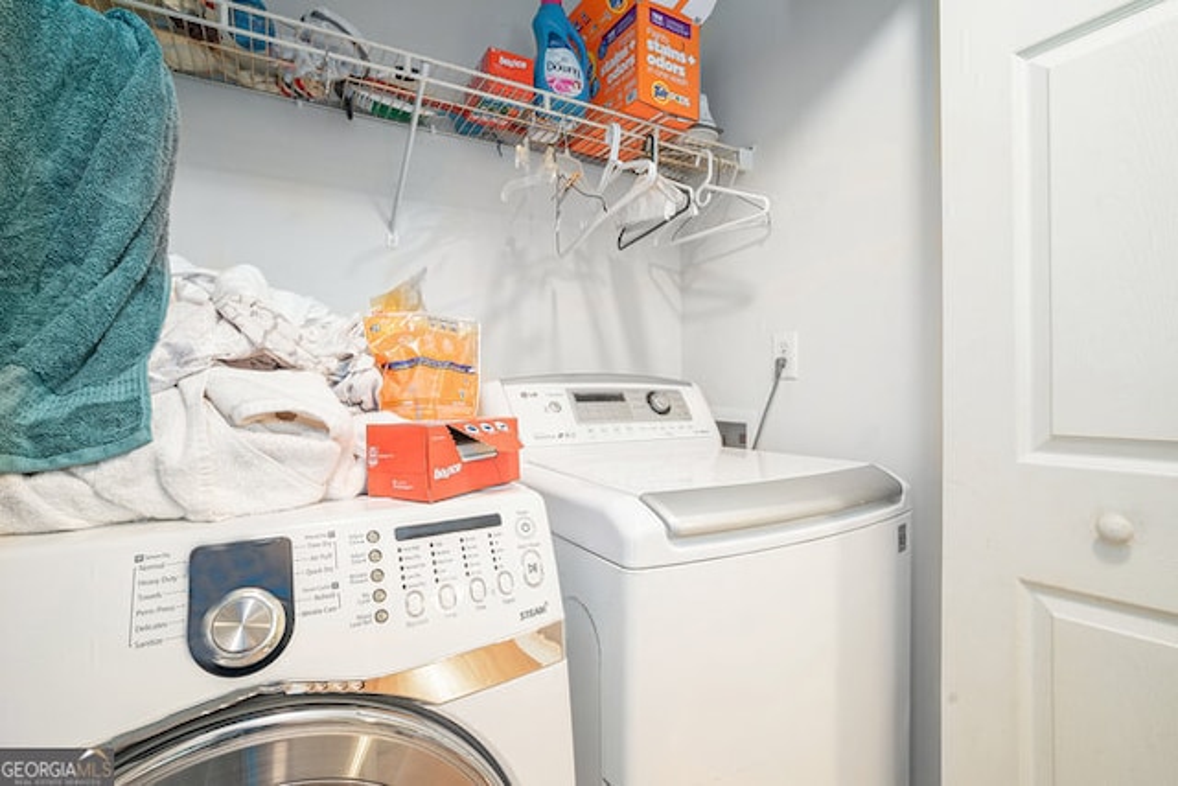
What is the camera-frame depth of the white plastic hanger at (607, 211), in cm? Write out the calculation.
Edge pixels: (553, 225), (658, 138)
Real size across the line of sight ≈ 32.0 cm
Size in the image = √((658 - 553)² + (225 - 138)²) = 136 px
Focal length ≈ 540 px
Depth = focal length × real size / size in the image = 540 × 32.0 / 136 = 127.1 cm
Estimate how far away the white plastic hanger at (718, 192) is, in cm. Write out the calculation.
Edge pixels: (669, 238), (772, 222)
Real size across the line of sight ≈ 30.1 cm
Size in the image = √((772 - 669)² + (238 - 222)²) = 104 px
Depth = focal length × real size / size in the image = 540 × 30.1 / 104 = 156.3 cm
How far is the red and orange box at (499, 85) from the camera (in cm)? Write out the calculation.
Edge pixels: (509, 51), (475, 134)
Real size across the line of sight ≈ 21.4 cm
Size in the image = √((509 - 475)² + (134 - 51)²) = 90 px
Depth = focal length × real size / size in the image = 540 × 21.4 / 90 = 128.4 cm
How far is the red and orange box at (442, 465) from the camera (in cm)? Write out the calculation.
Edge pixels: (366, 464), (520, 457)
Real size across the line of sight ≈ 20.7 cm
Size in the image = √((520 - 366)² + (464 - 457)²) = 154 px
Depth = focal length × real size / size in the image = 540 × 20.7 / 154 = 72.6 cm
